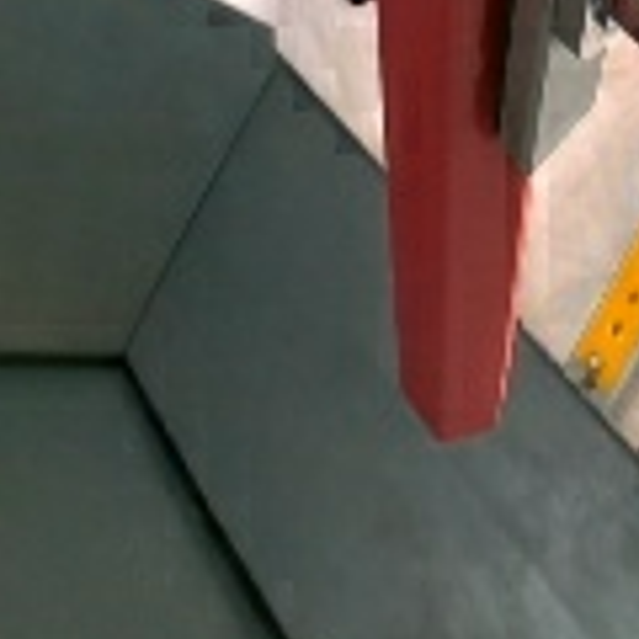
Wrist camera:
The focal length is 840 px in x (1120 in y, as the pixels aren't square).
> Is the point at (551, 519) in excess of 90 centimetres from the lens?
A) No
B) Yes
A
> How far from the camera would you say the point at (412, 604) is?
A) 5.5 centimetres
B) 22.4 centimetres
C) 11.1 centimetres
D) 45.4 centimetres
D
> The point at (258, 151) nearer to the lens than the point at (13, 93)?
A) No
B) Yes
A
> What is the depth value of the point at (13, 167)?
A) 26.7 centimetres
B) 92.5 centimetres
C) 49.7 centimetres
C
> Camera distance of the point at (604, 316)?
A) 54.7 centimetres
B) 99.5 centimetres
A
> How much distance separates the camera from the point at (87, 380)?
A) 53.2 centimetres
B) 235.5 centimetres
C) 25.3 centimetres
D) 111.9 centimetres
A
